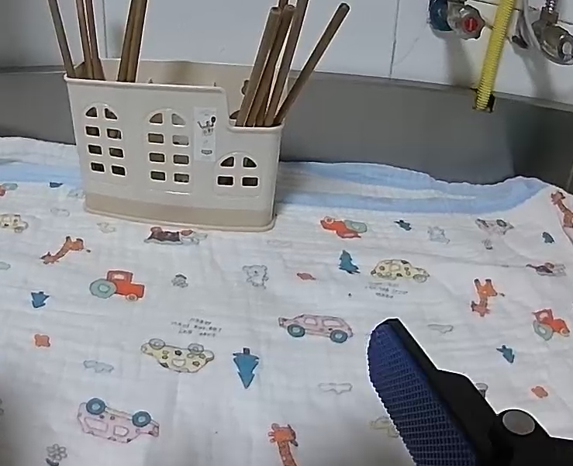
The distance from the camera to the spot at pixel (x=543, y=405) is 31.6cm.
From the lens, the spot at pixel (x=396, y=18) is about 49.5cm away.
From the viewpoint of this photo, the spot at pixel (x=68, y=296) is 35.6cm away.
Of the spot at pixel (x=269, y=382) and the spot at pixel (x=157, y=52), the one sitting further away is the spot at pixel (x=157, y=52).
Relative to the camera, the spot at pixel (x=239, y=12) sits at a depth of 48.0cm.
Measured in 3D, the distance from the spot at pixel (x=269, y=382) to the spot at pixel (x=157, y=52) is 38.0cm.
